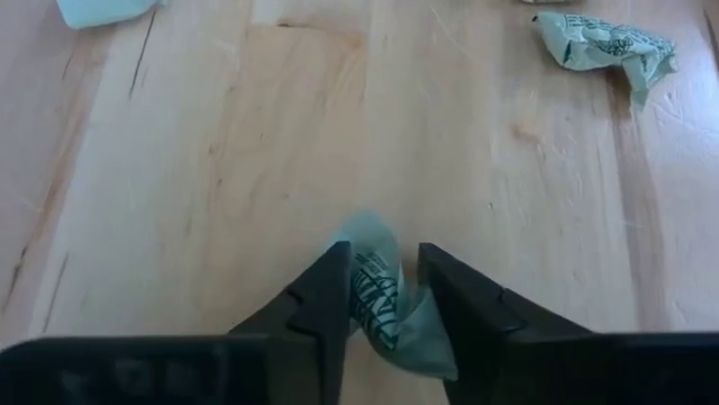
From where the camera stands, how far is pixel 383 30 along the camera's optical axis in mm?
132

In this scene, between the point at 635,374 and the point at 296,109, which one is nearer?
the point at 635,374

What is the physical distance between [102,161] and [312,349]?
0.100m

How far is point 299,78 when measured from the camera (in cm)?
12.5

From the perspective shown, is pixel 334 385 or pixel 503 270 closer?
pixel 334 385

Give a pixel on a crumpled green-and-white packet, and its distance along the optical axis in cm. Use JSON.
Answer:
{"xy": [380, 298], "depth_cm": 8.8}

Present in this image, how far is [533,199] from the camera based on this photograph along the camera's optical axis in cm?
11.8

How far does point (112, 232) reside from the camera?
109 millimetres

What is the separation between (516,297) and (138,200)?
108 millimetres

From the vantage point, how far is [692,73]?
13.4 cm

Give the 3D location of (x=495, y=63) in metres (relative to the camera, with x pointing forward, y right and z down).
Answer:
(0.131, 0.050, -0.049)

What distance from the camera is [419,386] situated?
10.3cm

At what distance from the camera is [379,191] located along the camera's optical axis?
11.6 cm

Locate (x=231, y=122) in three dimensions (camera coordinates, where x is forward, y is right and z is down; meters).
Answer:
(0.120, -0.041, -0.026)

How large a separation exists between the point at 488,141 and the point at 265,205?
76mm

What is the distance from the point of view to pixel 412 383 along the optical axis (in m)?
0.103

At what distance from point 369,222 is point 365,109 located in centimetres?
3.8
